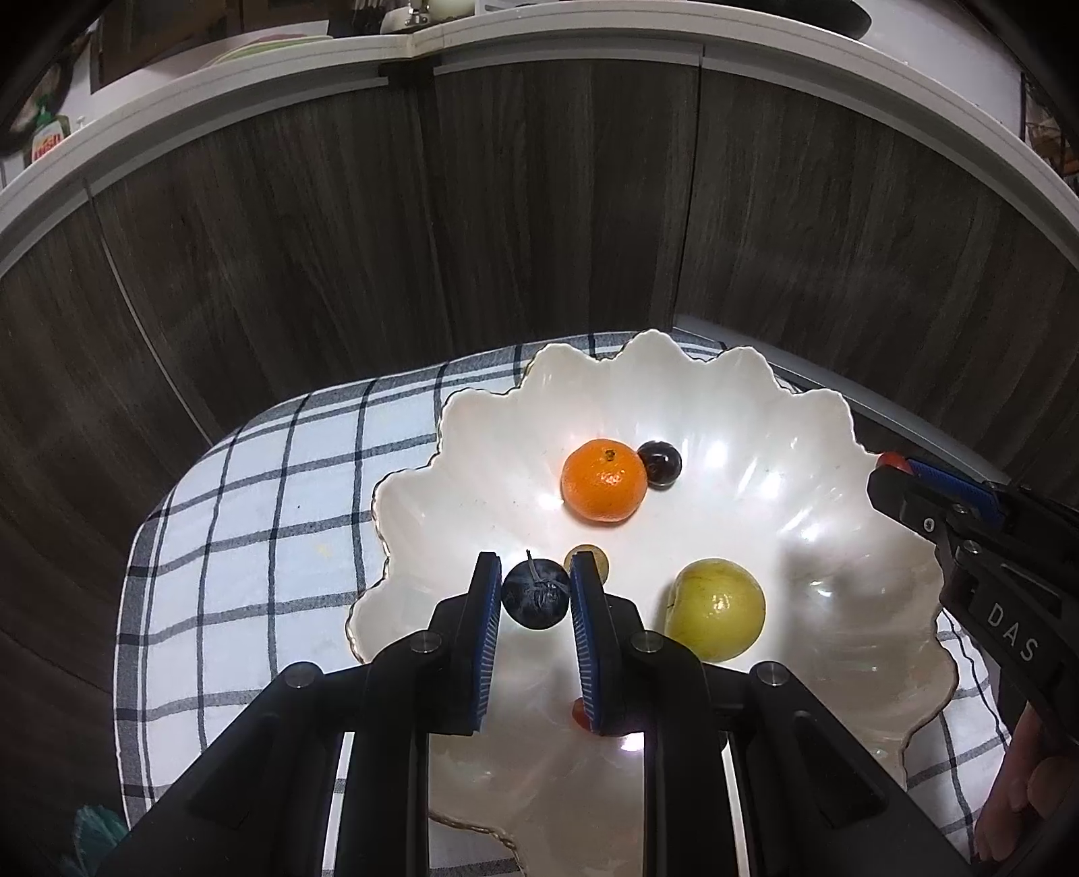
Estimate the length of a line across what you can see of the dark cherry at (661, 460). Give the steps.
Real size ≈ 2.9 cm
Edges: (654, 440), (670, 487)
Apparent size = √((670 - 654)² + (487 - 440)²) = 50 px
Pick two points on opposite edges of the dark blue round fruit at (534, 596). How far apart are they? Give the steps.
Real size ≈ 2.1 cm
Edges: (523, 626), (550, 560)
Apparent size = √((550 - 523)² + (626 - 560)²) = 71 px
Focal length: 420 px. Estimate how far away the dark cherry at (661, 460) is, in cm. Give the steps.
Depth = focal length × real size / apparent size = 420 × 2.9 / 50 = 24.4 cm
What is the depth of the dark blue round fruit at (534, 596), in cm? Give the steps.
Depth = focal length × real size / apparent size = 420 × 2.1 / 71 = 12.4 cm
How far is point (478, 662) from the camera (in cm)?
7.6
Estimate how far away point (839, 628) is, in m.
0.16
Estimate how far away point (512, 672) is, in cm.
17.3
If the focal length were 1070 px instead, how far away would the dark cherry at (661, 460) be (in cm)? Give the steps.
Depth = focal length × real size / apparent size = 1070 × 2.9 / 50 = 62.1 cm
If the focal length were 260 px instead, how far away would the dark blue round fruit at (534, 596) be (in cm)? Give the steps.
Depth = focal length × real size / apparent size = 260 × 2.1 / 71 = 7.7 cm
